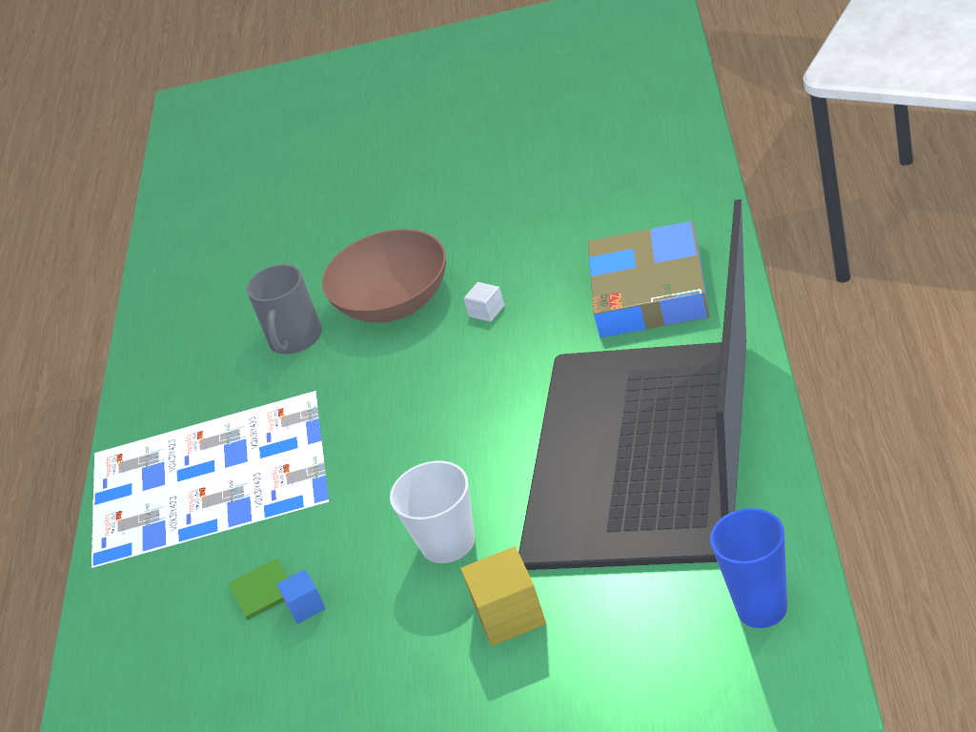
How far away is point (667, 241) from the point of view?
7.686 feet

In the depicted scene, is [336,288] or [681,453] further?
[336,288]

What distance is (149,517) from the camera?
2.242 m

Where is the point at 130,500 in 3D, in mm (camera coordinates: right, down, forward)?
(-444, 167, 2273)

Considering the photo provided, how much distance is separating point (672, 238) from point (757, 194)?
4.930 feet

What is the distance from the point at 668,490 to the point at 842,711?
35.8cm

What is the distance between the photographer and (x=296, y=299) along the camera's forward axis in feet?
7.793

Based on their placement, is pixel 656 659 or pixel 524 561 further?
pixel 524 561

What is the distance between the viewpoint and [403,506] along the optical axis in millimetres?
2063

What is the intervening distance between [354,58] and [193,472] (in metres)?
0.933

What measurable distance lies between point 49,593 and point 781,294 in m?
1.496

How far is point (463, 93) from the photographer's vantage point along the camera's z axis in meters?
2.801

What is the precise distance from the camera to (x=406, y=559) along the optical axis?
2.086m

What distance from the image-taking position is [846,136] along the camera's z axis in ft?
12.723

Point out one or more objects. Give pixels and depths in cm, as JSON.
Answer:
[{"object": "laptop", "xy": [640, 448], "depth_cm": 211.3}, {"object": "box", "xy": [647, 279], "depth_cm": 229.4}]

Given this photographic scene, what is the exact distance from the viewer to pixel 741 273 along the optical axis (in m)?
2.083

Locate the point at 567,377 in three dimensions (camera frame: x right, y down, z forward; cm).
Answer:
(9.7, 1.5, 223.6)

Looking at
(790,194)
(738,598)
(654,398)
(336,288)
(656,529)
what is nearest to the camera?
(738,598)
